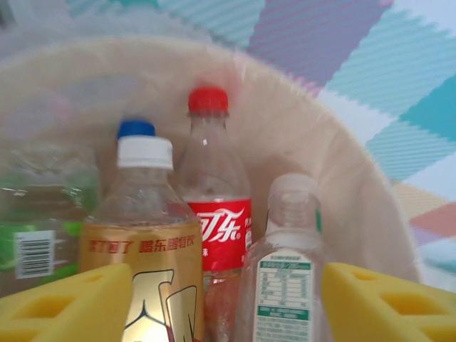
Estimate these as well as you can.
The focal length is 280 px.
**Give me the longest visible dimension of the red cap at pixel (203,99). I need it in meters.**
~0.030 meters

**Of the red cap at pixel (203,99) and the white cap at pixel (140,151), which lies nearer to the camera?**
The white cap

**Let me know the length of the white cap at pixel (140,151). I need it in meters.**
~0.031 meters

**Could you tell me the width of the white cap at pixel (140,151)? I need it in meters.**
~0.018 meters

